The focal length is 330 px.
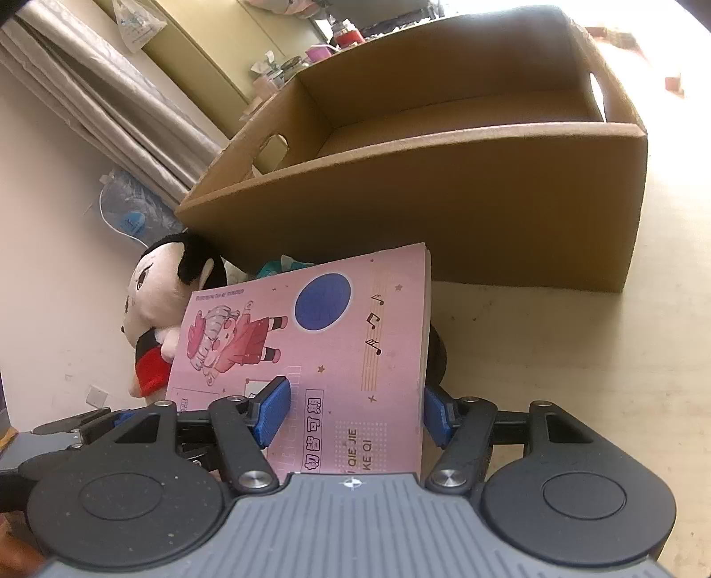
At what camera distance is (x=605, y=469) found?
4.7 cm

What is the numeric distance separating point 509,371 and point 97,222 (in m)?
1.240

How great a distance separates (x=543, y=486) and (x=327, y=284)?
123 mm

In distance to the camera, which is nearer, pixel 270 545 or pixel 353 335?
pixel 270 545

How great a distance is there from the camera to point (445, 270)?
0.657 ft

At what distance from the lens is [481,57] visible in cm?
26.2

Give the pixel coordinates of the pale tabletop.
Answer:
[556, 356]

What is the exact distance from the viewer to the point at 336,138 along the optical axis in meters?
0.395

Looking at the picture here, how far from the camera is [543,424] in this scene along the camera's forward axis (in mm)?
71

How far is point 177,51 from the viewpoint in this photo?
70.7cm

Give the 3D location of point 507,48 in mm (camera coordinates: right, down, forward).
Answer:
(144, -253, 240)

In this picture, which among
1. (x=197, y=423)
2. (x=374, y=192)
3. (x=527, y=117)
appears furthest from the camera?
(x=527, y=117)

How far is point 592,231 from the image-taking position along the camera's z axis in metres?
0.124

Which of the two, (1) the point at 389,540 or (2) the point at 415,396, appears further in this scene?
(2) the point at 415,396

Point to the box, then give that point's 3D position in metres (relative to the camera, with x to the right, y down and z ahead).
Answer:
(445, 178), at (0.034, -0.052, 0.133)

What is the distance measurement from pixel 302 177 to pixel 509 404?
164 mm

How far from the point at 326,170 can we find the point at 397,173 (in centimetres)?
3.6

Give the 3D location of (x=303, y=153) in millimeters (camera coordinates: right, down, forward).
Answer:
(-76, -180, 377)

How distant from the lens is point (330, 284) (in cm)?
15.2
